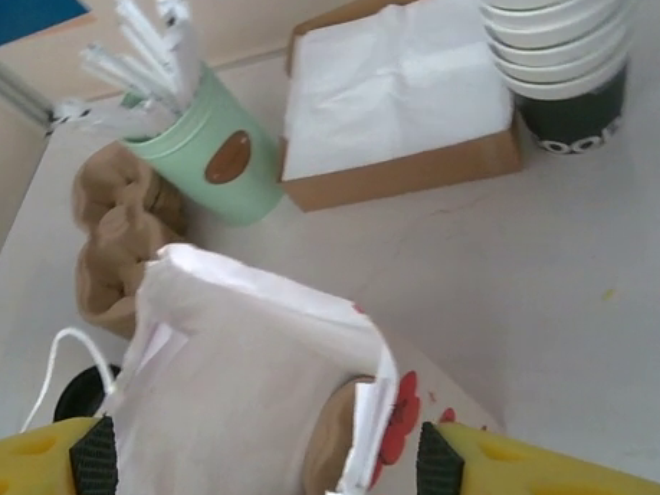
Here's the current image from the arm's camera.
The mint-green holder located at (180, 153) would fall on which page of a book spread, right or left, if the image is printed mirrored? Right
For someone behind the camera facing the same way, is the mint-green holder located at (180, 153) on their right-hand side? No
